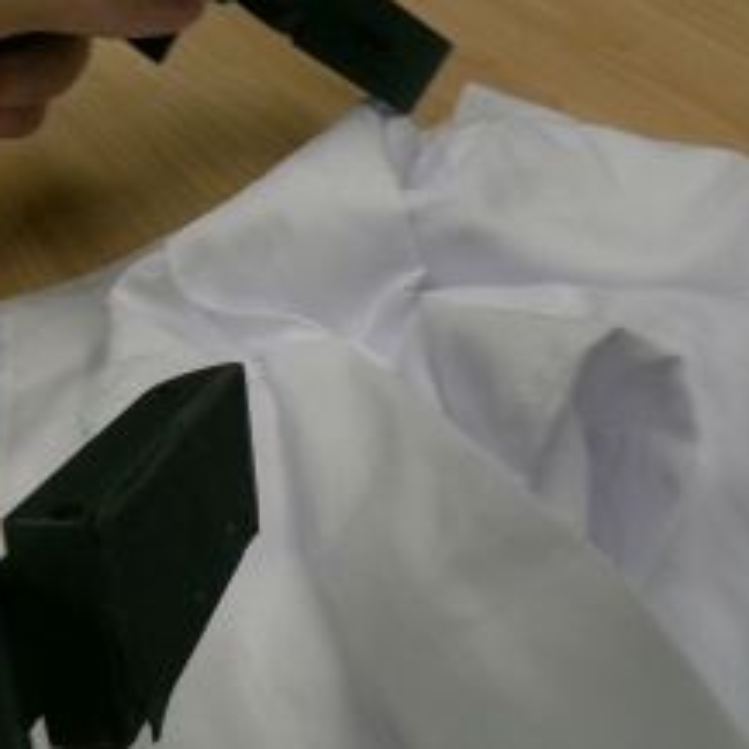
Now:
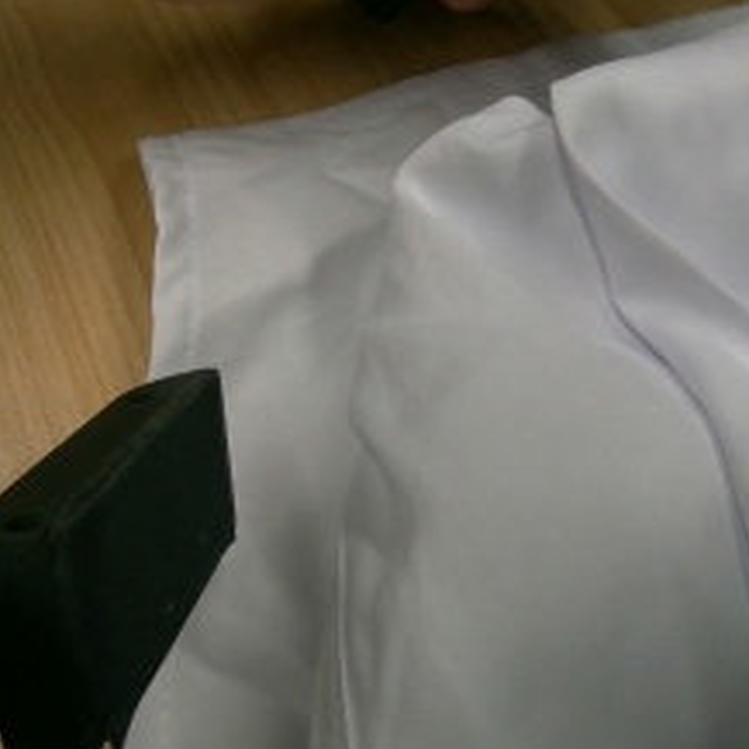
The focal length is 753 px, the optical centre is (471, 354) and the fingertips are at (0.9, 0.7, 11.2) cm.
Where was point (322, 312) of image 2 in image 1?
[91, 382]
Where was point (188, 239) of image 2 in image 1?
[2, 355]
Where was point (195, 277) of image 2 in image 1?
[6, 375]
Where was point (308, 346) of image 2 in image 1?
[79, 405]
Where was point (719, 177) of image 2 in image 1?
[272, 268]
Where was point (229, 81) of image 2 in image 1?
[47, 262]
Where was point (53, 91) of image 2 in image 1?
out of view
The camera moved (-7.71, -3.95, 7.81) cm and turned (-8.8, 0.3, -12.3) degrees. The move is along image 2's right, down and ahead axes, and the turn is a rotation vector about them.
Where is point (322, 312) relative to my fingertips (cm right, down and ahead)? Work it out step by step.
In image 1: (91, 382)
Lens distortion: small
Without the rotation = (91, 382) rotated by (8.8, -0.3, 12.3) degrees = (96, 183)
Shift in x = 96 - 322 = -226 px
Pixels from centre = 96 - 471 = -375 px
Depth = (focal length · move right - pixels from centre · move ahead) / shift = (753 · (-7.71) - (-375) · 7.81) / (-226) = (-5805.63 - (-2928.75)) / (-226) = -2876.88 / (-226) = 12.7 cm
Right of the camera = (x - centre x) · depth / focal length = (322 - 471) · 12.7 / 753 = -2.5 cm
Down from the camera = (y - centre y) · depth / focal length = (312 - 354) · 12.7 / 753 = -0.7 cm
Offset = (right, down, depth) - fingertips = (-2.5, -0.7, 12.7) - (0.9, 0.7, 11.2) = (-3.4, -1.4, 1.5) cm
If I closed now, would that point be between the fingertips? no
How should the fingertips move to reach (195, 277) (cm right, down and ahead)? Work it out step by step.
In image 1: (6, 375)
Lens distortion: small
Without the rotation = (6, 375) rotated by (8.8, -0.3, 12.3) degrees = (11, 157)
Shift in x = 11 - 195 = -184 px
Pixels from centre = 11 - 471 = -460 px
Depth = (focal length · move right - pixels from centre · move ahead) / shift = (753 · (-7.71) - (-460) · 7.81) / (-184) = (-5805.63 - (-3592.6)) / (-184) = -2213.03 / (-184) = 12.0 cm
Right of the camera = (x - centre x) · depth / focal length = (195 - 471) · 12.0 / 753 = -4.4 cm
Down from the camera = (y - centre y) · depth / focal length = (277 - 354) · 12.0 / 753 = -1.2 cm
Offset = (right, down, depth) - fingertips = (-4.4, -1.2, 12.0) - (0.9, 0.7, 11.2) = (-5.3, -1.9, 0.8) cm
If I closed now, would that point be between the fingertips? no
